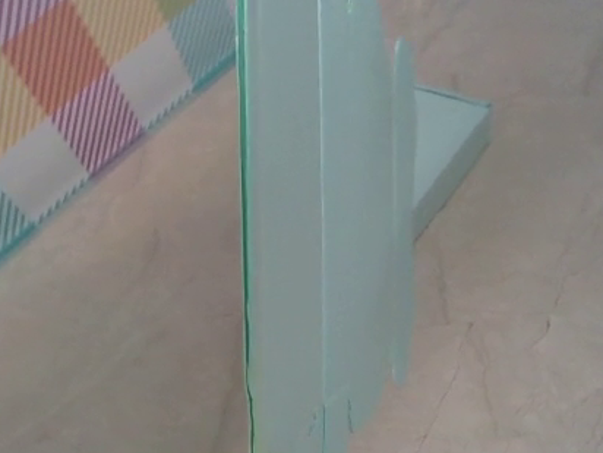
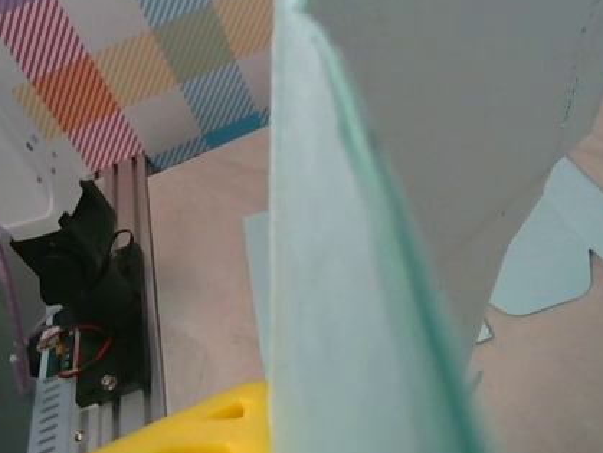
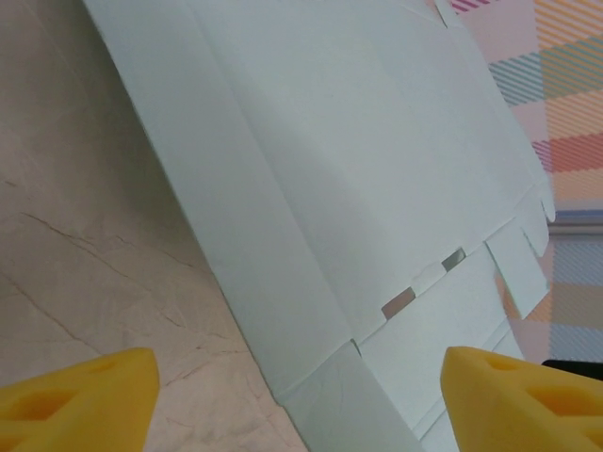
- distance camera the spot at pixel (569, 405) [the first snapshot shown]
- Roughly 39.6cm.
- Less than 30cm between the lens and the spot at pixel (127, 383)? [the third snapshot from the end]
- Nope.
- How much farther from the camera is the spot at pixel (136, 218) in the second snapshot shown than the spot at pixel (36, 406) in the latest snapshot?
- 61.6cm.
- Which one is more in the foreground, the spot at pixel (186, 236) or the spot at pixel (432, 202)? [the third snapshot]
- The spot at pixel (186, 236).
